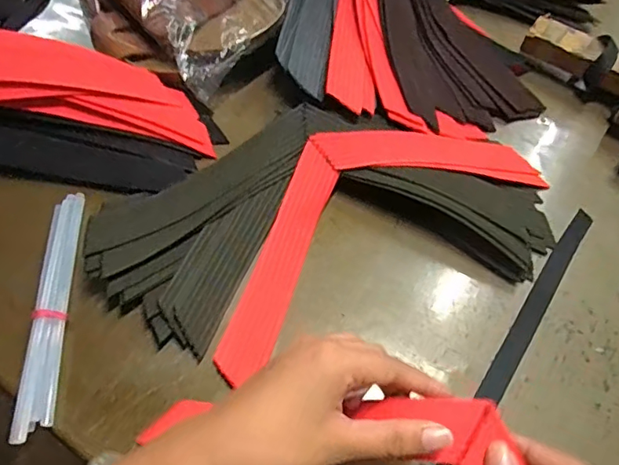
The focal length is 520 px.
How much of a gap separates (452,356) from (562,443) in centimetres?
8.8

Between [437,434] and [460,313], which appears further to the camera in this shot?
[460,313]

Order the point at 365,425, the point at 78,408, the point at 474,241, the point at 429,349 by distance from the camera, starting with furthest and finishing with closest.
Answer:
the point at 474,241, the point at 429,349, the point at 78,408, the point at 365,425

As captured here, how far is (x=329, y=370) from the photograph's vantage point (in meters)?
0.260

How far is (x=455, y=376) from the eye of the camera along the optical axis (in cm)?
37.2

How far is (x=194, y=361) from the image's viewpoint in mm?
366

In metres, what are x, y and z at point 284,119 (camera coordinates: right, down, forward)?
(-0.021, -0.095, 0.442)

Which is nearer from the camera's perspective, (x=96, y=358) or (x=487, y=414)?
(x=487, y=414)

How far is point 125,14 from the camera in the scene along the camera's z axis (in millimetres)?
511

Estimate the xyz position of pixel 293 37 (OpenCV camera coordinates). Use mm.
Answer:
(-14, -178, 478)

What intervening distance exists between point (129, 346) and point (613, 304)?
14.46 inches

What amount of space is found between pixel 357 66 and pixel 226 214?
176mm

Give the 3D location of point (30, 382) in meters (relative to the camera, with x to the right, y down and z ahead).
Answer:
(-0.181, 0.097, 0.339)

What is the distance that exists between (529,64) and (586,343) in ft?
0.949

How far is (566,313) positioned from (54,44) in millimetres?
478

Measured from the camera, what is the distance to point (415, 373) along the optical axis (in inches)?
11.20

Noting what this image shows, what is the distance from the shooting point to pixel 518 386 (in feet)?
1.215

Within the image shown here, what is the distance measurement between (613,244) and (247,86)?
0.361 meters

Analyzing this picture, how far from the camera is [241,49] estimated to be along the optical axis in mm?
469

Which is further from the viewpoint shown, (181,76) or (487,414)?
(181,76)

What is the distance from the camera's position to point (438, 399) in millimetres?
289

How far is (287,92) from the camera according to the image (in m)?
0.516

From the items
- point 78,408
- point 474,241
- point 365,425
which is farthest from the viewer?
point 474,241
